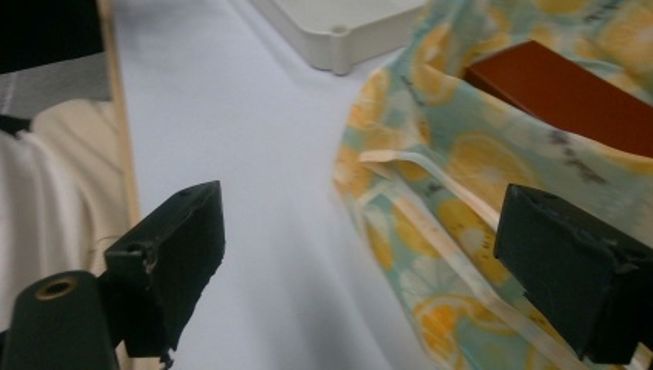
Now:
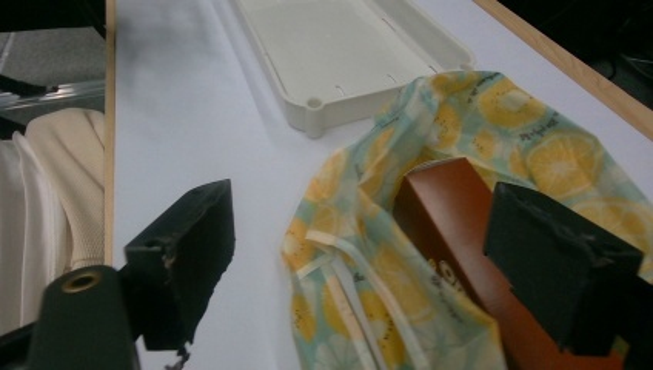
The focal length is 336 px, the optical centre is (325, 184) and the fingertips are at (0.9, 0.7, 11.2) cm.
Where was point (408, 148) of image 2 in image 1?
[468, 32]
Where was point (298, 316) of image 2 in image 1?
[371, 245]
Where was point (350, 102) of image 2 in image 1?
[379, 26]
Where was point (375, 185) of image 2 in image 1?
[440, 63]
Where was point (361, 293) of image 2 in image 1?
[440, 206]
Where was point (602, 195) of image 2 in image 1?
out of view
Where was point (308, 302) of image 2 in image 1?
[378, 230]
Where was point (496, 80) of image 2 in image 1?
out of view
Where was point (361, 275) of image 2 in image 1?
[437, 185]
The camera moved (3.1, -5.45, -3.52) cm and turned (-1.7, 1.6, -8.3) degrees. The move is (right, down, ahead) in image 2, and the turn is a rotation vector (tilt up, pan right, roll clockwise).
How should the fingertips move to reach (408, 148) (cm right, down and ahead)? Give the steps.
Match in image 1: (468, 32)
Lens distortion: small
Without the rotation = (468, 32) rotated by (1.7, -1.6, 8.3) degrees = (480, 44)
Disparity in y = 44 - 148 = -104 px
Pixels from centre = 44 - 184 = -140 px
Depth = (focal length · move down - pixels from centre · move ahead) / disparity = (336 · (-5.45) - (-140) · (-3.52)) / (-104) = (-1831.2 - 492.8) / (-104) = -2324 / (-104) = 22.3 cm
Right of the camera = (x - centre x) · depth / focal length = (408 - 325) · 22.3 / 336 = 5.5 cm
Down from the camera = (y - centre y) · depth / focal length = (148 - 184) · 22.3 / 336 = -2.4 cm
From the fingertips = (right, down, depth) - fingertips = (5.5, -2.4, 22.3) - (0.9, 0.7, 11.2) = (4.6, -3.1, 11.1) cm
Between the fingers? no
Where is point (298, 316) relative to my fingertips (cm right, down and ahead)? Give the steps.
Match in image 1: (371, 245)
Lens distortion: small
Without the rotation = (371, 245) rotated by (1.7, -1.6, 8.3) degrees = (353, 240)
Disparity in y = 240 - 316 = -76 px
Pixels from centre = 240 - 184 = 56 px
Depth = (focal length · move down - pixels from centre · move ahead) / disparity = (336 · (-5.45) - 56 · (-3.52)) / (-76) = (-1831.2 - (-197.12)) / (-76) = -1634.08 / (-76) = 21.5 cm
Right of the camera = (x - centre x) · depth / focal length = (298 - 325) · 21.5 / 336 = -1.7 cm
Down from the camera = (y - centre y) · depth / focal length = (316 - 184) · 21.5 / 336 = 8.4 cm
From the fingertips = (right, down, depth) - fingertips = (-1.7, 8.4, 21.5) - (0.9, 0.7, 11.2) = (-2.6, 7.7, 10.3) cm
Between the fingers? no
